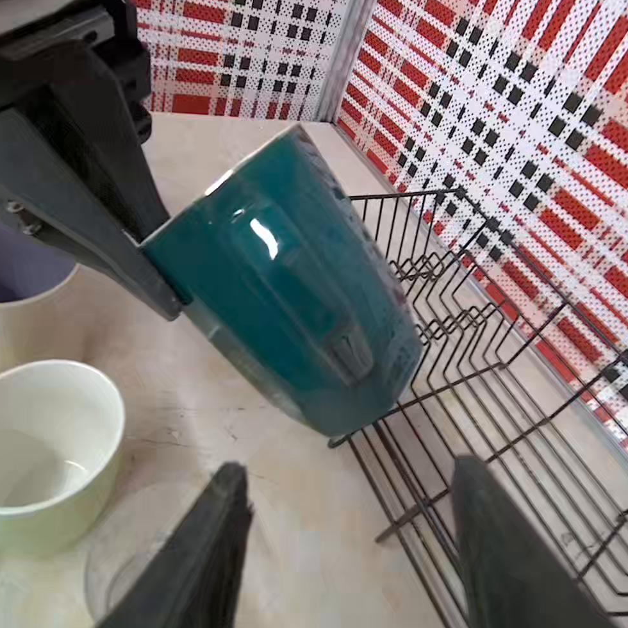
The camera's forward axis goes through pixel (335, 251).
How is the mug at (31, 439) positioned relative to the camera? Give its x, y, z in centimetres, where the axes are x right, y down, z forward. (-20.2, 11.3, 27.4)
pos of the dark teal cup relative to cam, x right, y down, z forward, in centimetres (-2.6, 0.3, 14.6)
